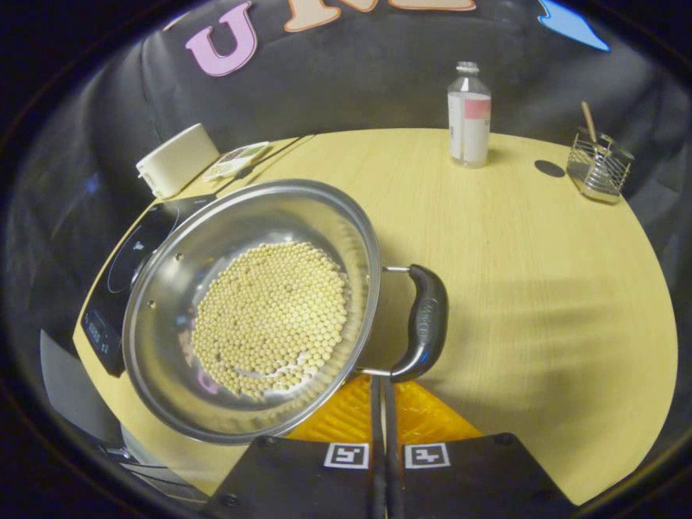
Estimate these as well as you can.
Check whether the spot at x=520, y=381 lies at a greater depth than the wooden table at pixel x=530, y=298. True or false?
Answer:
false
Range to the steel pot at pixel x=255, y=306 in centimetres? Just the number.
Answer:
24.6
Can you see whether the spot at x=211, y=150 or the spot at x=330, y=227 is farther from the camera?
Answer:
spot at x=211, y=150
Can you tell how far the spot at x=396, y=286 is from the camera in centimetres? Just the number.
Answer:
23.6
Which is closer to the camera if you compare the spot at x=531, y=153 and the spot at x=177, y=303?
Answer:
spot at x=177, y=303
